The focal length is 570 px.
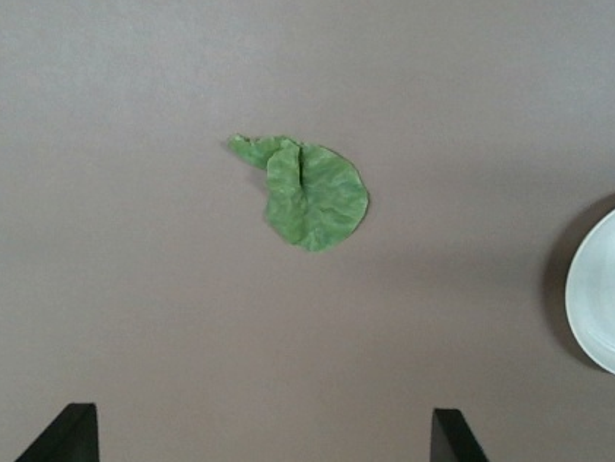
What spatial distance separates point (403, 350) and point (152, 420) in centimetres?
28.8

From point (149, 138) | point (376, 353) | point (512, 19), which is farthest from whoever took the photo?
point (376, 353)

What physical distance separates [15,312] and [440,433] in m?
0.586

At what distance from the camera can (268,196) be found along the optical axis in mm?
570

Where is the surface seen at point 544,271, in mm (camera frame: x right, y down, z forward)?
(239, 40, 573)

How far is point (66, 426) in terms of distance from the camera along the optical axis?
0.441ft

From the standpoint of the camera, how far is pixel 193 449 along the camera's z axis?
63.5 cm

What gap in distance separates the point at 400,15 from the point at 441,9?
38 mm

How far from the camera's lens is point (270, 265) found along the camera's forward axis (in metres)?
0.586

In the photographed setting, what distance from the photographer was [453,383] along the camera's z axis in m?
0.604

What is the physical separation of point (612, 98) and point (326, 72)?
0.895 ft

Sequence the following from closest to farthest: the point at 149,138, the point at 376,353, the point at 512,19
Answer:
the point at 512,19, the point at 149,138, the point at 376,353

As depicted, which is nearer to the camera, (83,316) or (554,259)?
(554,259)

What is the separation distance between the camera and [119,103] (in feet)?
1.826

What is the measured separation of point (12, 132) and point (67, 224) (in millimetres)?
108

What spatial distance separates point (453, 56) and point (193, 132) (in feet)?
0.857

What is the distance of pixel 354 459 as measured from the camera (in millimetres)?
628

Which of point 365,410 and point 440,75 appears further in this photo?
point 365,410

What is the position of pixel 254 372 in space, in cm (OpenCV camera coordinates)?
(-5.7, 15.2, 61.1)

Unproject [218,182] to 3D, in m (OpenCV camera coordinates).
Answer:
(-0.090, -0.049, 0.569)

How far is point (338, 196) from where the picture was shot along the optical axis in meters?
0.556

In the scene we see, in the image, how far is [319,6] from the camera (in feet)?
1.736
